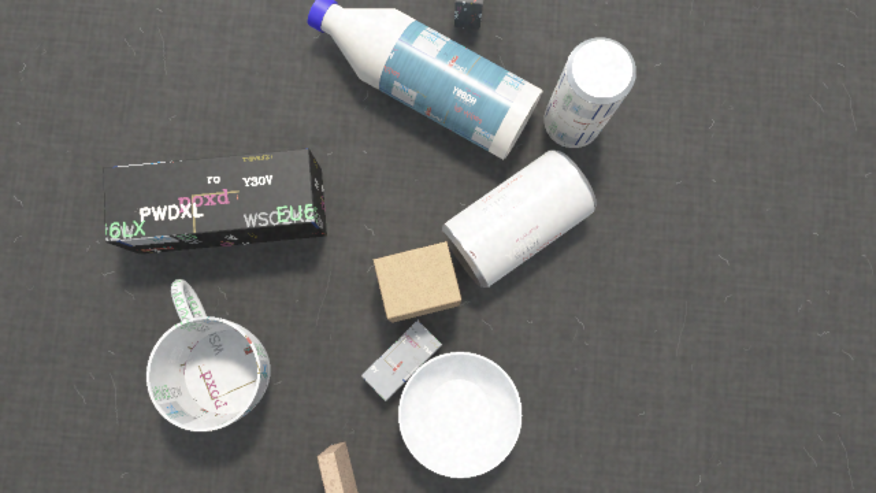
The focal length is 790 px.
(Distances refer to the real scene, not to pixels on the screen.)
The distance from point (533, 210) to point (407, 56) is 0.167 meters.
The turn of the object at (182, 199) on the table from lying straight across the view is 6°.
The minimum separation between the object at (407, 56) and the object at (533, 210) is 0.017 meters.
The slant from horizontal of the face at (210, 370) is 0°.
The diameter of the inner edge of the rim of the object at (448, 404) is 0.097 meters.
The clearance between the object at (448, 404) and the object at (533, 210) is 0.058 meters.
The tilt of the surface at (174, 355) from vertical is 6°.
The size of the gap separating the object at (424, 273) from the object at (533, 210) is 0.005 meters.
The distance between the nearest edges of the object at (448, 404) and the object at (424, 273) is 0.038 meters.
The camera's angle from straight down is 8°.
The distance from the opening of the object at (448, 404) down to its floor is 0.043 meters.
